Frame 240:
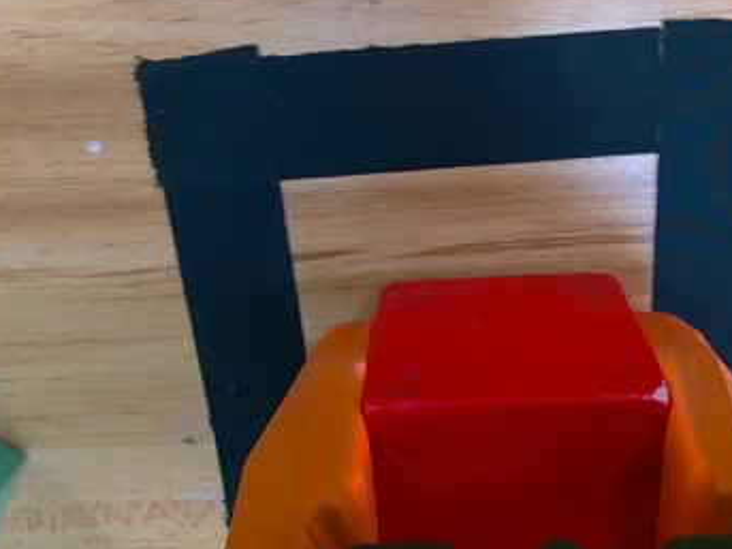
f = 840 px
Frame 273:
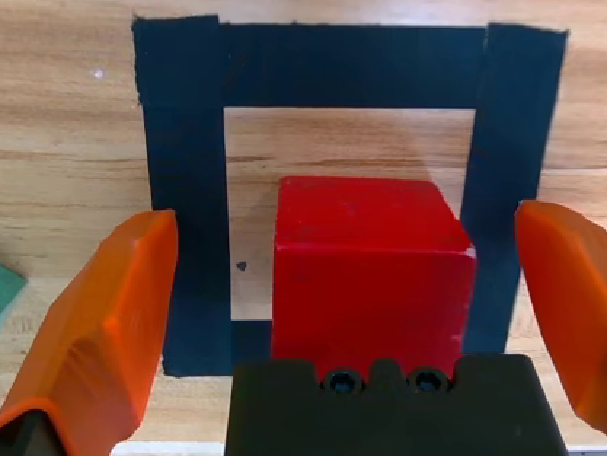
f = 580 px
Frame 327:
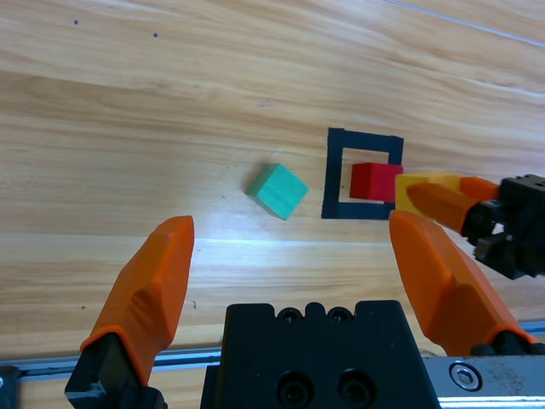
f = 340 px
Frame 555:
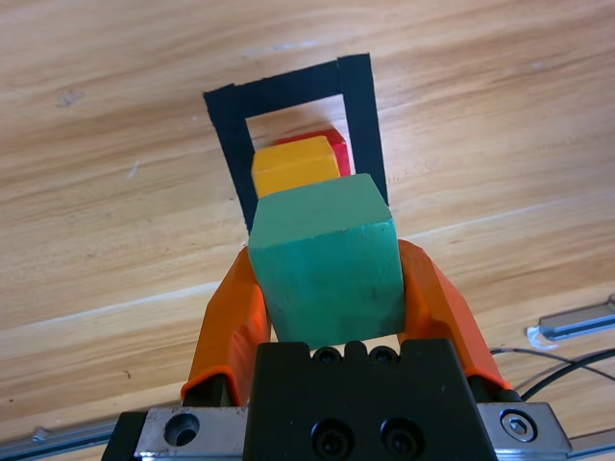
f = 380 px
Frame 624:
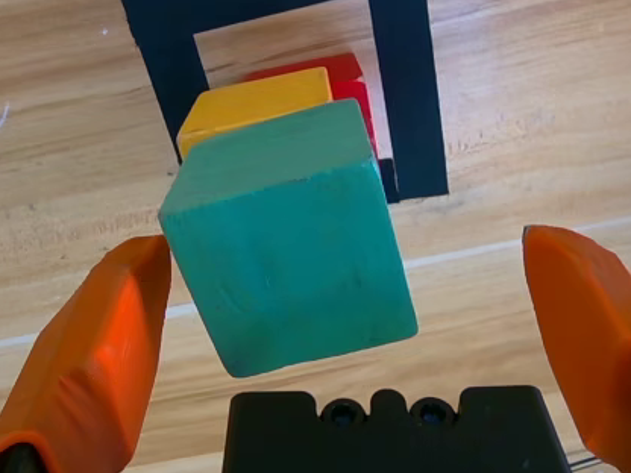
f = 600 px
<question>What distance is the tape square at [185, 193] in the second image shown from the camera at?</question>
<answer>150 mm.</answer>
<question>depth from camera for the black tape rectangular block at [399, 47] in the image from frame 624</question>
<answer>212 mm.</answer>
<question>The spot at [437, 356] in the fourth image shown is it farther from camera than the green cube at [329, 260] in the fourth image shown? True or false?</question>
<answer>False.</answer>
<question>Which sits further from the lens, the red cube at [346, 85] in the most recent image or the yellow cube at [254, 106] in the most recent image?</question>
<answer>The red cube.</answer>
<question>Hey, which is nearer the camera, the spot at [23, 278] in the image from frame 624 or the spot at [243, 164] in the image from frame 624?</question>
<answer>The spot at [243, 164] in the image from frame 624.</answer>
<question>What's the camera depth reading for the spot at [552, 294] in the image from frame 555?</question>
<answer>322 mm.</answer>
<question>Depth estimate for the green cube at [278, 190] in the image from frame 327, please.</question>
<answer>323 mm.</answer>
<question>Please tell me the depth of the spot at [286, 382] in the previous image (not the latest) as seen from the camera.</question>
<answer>73 mm.</answer>
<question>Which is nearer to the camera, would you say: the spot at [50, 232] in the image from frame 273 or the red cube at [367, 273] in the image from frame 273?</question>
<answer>The red cube at [367, 273] in the image from frame 273.</answer>
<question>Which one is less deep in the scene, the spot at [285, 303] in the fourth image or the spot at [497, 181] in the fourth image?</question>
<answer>The spot at [285, 303] in the fourth image.</answer>
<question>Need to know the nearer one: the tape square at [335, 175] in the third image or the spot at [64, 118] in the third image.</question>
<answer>The spot at [64, 118] in the third image.</answer>
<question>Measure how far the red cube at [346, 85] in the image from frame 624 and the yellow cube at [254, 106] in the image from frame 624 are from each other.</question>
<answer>37 mm.</answer>
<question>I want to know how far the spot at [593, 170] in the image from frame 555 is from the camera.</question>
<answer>272 mm.</answer>
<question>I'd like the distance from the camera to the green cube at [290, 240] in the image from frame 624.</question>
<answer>109 mm.</answer>
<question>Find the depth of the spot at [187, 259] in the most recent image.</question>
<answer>110 mm.</answer>
